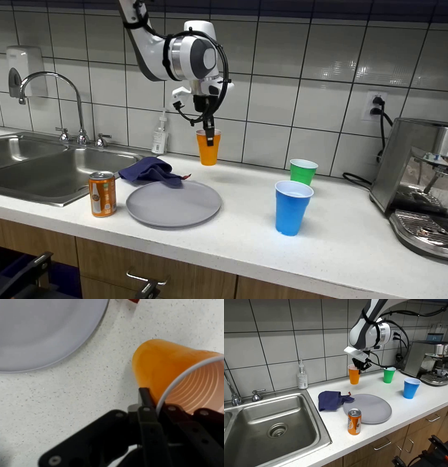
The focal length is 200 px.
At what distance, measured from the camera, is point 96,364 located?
30.9 centimetres

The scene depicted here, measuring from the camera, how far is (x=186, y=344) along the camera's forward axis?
328 millimetres

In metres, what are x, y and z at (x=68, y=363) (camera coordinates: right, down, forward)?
(-0.067, -0.030, 0.297)

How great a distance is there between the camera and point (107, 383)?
1.090ft

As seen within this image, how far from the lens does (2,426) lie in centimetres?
32.7

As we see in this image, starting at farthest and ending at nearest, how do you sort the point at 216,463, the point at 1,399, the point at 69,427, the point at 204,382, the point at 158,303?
the point at 69,427 > the point at 1,399 > the point at 158,303 > the point at 204,382 > the point at 216,463

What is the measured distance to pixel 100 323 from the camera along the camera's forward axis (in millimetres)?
277

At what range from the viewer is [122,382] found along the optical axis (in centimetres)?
33.8

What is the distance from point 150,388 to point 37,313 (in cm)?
18.2

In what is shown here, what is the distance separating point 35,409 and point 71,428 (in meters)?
0.07

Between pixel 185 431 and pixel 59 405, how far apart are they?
10.58 inches

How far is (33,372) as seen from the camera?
11.51 inches

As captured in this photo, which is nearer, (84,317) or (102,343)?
(84,317)

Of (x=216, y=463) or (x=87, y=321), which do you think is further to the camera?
(x=87, y=321)

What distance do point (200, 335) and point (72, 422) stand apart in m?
0.27

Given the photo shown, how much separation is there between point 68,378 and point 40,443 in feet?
0.48

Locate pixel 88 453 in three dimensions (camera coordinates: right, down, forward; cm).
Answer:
(-1.1, 3.2, 8.9)

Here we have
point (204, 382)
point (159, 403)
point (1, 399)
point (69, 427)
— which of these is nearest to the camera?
point (159, 403)

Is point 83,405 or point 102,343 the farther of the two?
point 83,405

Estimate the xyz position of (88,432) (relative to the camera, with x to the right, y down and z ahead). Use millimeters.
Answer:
(-12, 26, 102)

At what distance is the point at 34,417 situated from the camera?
13.13 inches

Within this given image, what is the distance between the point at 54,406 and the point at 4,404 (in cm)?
7.5

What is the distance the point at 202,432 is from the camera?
0.309 feet
